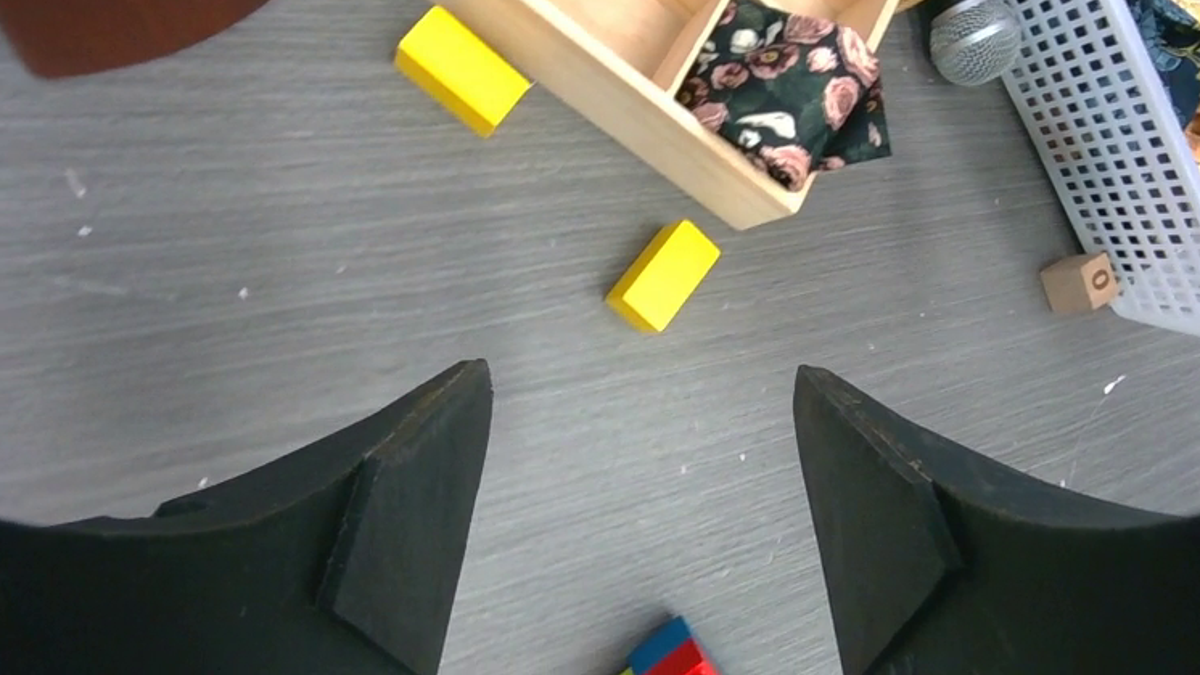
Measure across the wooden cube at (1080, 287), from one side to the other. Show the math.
True size: about 3.8 cm
Edge pixels: (1071, 256), (1087, 311)
Size in pixels = sqrt((1087 - 1071)^2 + (311 - 256)^2) = 57 px
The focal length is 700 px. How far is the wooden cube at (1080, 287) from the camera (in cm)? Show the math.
Distance from the camera = focal length * true size / size in pixels = 700 * 3.8 / 57 = 46.7 cm
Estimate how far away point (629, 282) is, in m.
0.322
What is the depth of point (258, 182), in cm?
27.7
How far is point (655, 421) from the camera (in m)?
0.341
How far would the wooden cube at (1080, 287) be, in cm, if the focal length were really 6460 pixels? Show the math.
Distance from the camera = focal length * true size / size in pixels = 6460 * 3.8 / 57 = 430.7 cm
